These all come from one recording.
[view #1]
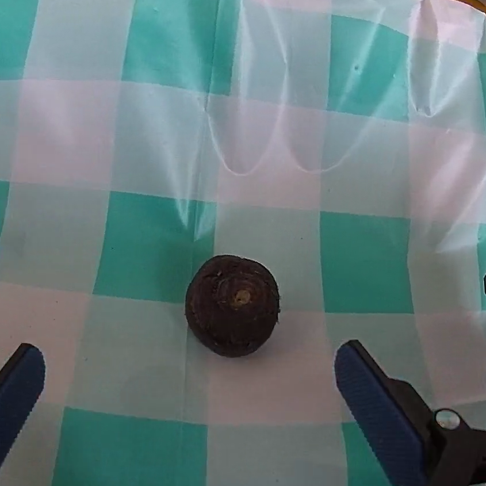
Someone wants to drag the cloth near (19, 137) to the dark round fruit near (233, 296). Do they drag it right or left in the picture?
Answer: Right
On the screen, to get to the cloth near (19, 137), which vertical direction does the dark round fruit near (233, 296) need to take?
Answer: Up
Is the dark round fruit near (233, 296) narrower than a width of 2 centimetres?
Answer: No
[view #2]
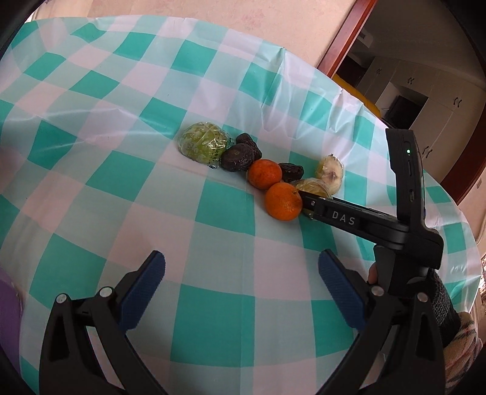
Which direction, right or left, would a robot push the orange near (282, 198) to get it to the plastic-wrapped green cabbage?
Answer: Left
